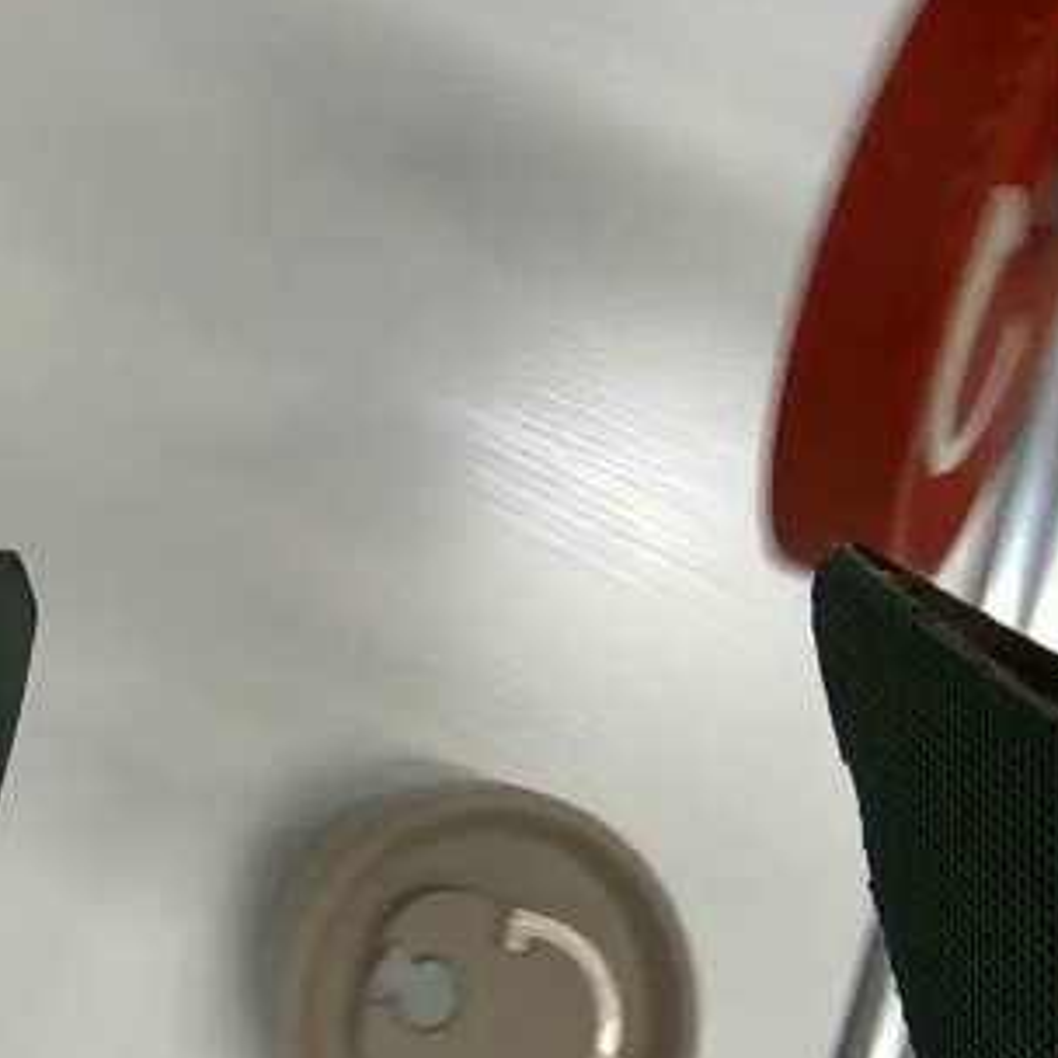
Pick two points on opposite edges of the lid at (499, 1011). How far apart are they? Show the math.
Real size ≈ 11.3 cm
Endpoints: (276, 1011), (694, 1011)
Size in the image = 694 − 276 = 418 px
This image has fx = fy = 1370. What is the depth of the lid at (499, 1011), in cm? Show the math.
Distance = focal length × real size ÷ size in the image = 1370 × 11.3 ÷ 418 = 37.0 cm
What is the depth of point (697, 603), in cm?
45.9
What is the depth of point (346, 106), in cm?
47.2
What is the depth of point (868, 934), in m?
0.445
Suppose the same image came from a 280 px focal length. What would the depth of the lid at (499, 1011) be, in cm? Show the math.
Distance = focal length × real size ÷ size in the image = 280 × 11.3 ÷ 418 = 7.6 cm
